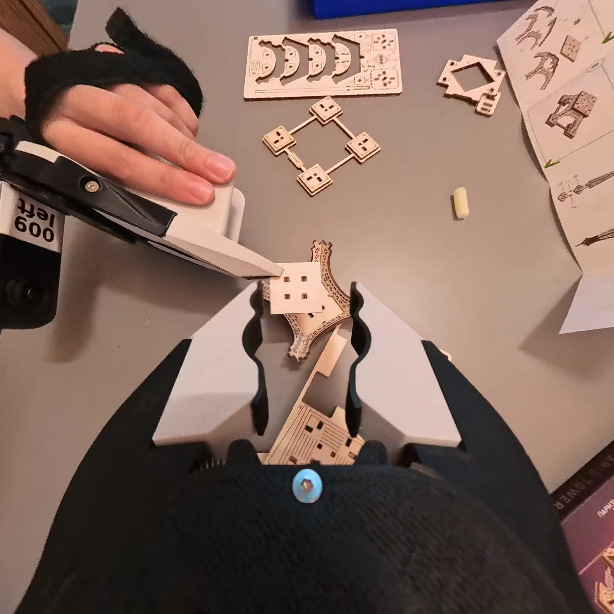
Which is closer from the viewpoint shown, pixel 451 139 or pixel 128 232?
pixel 128 232

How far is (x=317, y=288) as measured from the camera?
16.0 cm

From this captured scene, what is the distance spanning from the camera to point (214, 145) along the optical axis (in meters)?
0.263

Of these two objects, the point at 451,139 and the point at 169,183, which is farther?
the point at 451,139

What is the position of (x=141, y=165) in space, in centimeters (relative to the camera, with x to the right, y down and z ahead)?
(-8.6, -7.4, 13.4)

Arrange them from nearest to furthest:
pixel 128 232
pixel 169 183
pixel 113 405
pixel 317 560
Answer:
1. pixel 317 560
2. pixel 169 183
3. pixel 128 232
4. pixel 113 405

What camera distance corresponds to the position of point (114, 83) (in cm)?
13.5

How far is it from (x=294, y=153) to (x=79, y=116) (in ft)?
0.562

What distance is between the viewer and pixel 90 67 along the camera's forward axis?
0.428 feet

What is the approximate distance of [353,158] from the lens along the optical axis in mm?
251

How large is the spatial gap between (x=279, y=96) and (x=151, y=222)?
0.232m

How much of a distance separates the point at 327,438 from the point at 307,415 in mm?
22

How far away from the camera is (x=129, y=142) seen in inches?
5.48

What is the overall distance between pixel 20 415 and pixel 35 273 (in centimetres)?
13.3

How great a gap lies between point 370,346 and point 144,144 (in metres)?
0.154

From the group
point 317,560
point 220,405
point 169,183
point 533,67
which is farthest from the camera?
point 533,67

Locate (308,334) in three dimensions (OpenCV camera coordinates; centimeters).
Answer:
(0.1, 2.2, 20.4)

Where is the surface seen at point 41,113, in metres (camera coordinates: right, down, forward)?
(-0.135, -0.098, 0.131)

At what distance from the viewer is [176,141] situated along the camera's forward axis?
13.6 cm

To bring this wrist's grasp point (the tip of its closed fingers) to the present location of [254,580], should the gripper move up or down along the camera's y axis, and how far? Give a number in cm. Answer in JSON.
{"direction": "down", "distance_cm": 5.6}

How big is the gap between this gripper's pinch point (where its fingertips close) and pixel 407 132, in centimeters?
21.3

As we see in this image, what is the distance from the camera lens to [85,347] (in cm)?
21.9

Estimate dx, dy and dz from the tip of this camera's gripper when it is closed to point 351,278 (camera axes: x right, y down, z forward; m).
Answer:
(0.039, -0.010, 0.070)

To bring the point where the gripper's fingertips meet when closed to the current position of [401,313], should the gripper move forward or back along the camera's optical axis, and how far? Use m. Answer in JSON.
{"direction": "forward", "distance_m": 0.061}

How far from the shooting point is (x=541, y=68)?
24.0 centimetres

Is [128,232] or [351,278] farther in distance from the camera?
[351,278]

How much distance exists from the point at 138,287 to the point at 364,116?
0.902ft
